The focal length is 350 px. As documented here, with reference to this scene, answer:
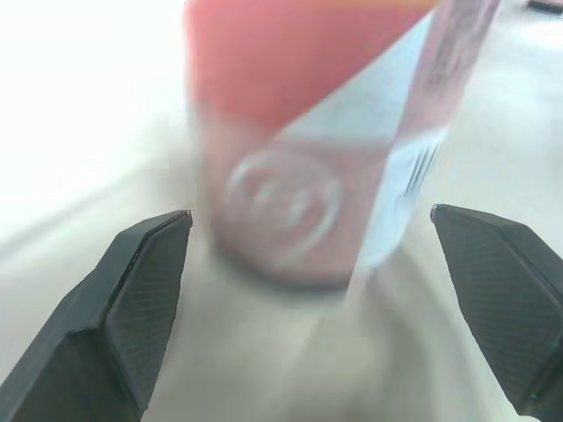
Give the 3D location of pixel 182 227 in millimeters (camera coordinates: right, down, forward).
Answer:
(-25, 5, 89)

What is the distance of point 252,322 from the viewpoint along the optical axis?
0.318 ft

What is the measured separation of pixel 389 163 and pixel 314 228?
0.024 metres

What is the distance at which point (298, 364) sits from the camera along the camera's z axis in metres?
0.092

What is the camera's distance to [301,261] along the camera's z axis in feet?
0.317

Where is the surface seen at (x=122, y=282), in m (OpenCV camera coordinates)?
(-0.029, 0.013, 0.063)

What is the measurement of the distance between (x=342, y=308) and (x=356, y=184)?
43 millimetres

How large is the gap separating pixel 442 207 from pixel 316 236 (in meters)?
0.036

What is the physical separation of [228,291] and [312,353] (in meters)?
0.030

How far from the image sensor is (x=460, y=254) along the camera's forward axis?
0.281ft

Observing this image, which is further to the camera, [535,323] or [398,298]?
[398,298]

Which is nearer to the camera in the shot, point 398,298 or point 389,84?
point 389,84

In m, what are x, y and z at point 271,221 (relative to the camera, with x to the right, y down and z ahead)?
(-0.003, 0.003, 0.089)

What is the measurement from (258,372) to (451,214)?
0.212ft

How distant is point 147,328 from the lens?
6.8cm

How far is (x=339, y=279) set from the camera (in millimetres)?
107

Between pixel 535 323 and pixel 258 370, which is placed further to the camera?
pixel 258 370

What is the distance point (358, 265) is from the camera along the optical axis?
0.110 metres

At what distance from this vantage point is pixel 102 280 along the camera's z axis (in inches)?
2.46

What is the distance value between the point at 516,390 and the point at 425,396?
26 mm

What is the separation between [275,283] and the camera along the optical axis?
0.105 m
